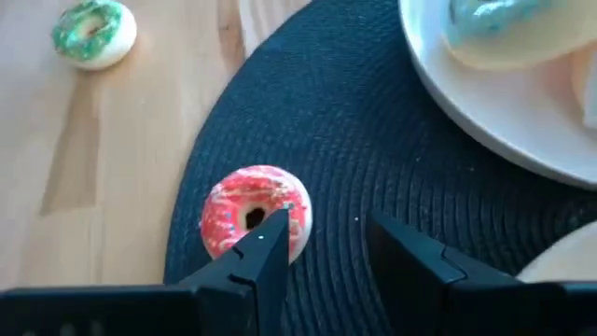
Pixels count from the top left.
Facing the camera, which way do I nudge the pale donut near (x=505, y=34) so it gets nearer the small green sprinkled donut near (x=94, y=32), my left or right?
Answer:
right
If this photo were rotated a quarter turn clockwise, which part would the small green sprinkled donut near (x=94, y=32) end up in, bottom or top?
Answer:
top
Would rotating the camera to the right push the pale donut near (x=505, y=34) further from the centre of view?
Answer:
no
